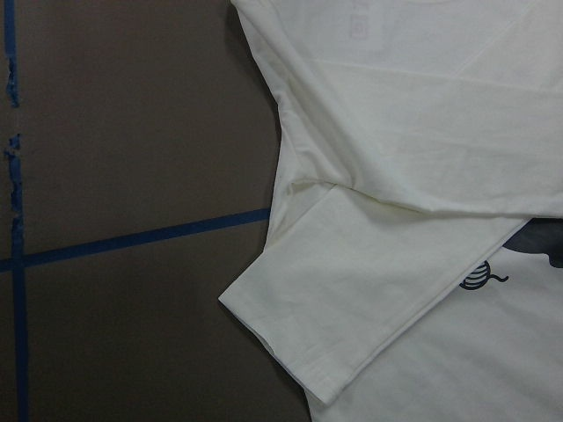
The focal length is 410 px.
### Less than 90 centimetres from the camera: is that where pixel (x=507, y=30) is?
Yes

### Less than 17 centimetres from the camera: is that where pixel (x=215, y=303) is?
No

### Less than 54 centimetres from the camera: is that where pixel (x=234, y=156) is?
Yes

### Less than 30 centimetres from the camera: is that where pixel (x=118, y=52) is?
No

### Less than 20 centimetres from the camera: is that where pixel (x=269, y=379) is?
No

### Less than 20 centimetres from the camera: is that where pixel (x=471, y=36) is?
No

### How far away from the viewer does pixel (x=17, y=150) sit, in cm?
35.4

